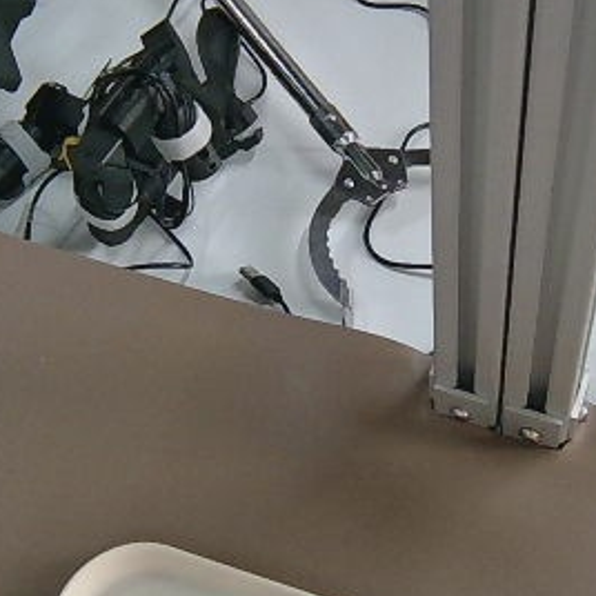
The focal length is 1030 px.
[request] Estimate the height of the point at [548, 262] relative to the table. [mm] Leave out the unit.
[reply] 123
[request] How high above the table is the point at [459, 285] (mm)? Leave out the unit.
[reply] 97
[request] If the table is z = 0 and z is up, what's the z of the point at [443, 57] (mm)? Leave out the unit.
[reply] 208
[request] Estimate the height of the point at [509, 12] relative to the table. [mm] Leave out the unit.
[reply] 228
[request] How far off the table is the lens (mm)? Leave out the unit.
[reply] 416
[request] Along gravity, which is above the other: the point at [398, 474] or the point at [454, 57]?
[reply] point at [454, 57]
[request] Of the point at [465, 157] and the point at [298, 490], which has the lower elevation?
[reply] point at [298, 490]
